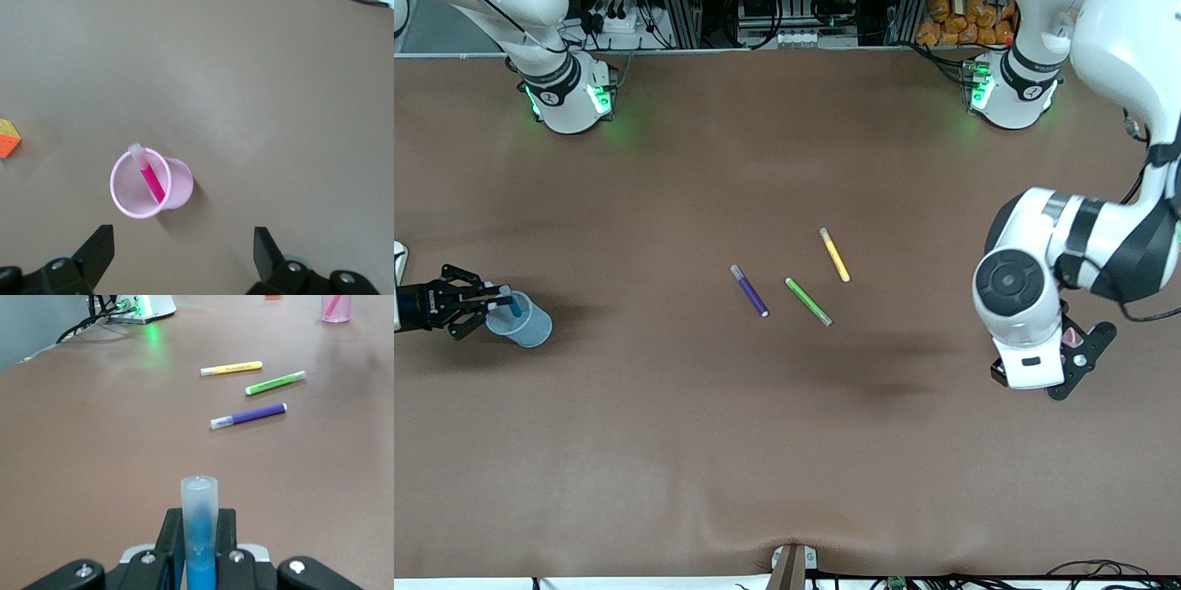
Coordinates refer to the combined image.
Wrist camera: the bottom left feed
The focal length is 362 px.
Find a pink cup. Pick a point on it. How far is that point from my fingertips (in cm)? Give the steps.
Where the fingertips would meet: at (201, 528), depth ≈ 16.4 cm
Pink cup: at (337, 302), depth ≈ 97.2 cm
Ahead = object depth − fingertip depth = 97.2 − 16.4 = 80.8 cm
Right of the fingertips ≈ 31.5 cm
Down from the fingertips ≈ -31.7 cm
Total distance = √(ahead² + right² + down²) = √(80.8² + 31.5² + (-31.7)²) = 92.3 cm
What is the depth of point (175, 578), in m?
0.130
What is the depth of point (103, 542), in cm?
40.0
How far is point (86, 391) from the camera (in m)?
0.756
